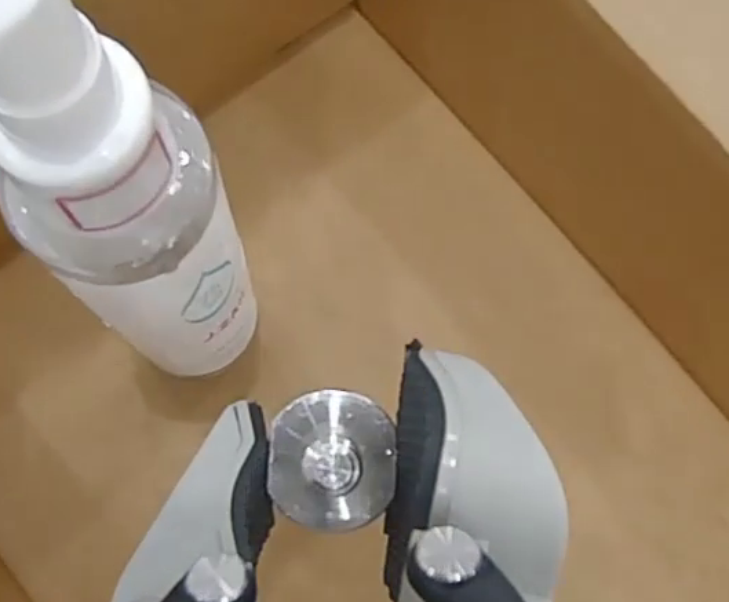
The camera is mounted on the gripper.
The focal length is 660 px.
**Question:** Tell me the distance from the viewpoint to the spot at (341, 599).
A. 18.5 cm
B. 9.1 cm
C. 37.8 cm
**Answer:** A

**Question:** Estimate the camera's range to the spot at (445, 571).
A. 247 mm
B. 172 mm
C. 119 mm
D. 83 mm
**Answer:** D

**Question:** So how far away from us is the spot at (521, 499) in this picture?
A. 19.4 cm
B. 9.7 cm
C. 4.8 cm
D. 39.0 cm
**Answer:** B

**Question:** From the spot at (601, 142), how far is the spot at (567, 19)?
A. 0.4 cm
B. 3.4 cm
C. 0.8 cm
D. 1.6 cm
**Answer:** B

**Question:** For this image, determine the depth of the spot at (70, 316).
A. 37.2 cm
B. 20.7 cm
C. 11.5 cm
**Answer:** B

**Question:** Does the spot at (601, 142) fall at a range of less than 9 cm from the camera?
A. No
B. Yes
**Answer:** A

